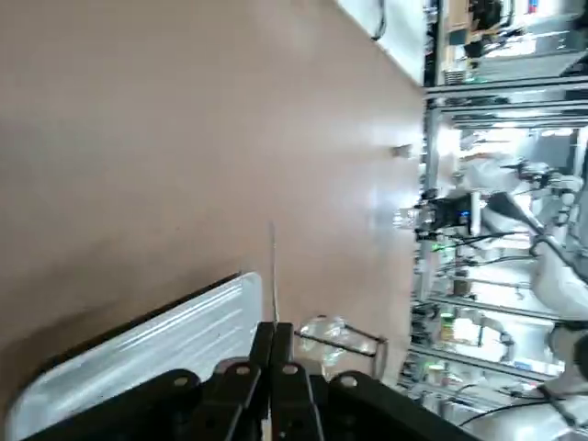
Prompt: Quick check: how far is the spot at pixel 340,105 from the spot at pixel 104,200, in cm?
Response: Close to 48.6 cm.

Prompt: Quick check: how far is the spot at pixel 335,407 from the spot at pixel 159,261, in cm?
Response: Close to 23.3 cm.

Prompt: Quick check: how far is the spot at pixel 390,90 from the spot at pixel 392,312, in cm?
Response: Close to 75.6 cm.

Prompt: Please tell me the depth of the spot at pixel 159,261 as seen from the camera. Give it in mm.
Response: I'd say 296 mm.

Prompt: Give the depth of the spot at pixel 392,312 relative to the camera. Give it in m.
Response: Roughly 1.281 m from the viewpoint.

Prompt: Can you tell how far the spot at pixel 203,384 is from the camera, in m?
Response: I'd estimate 0.109 m.

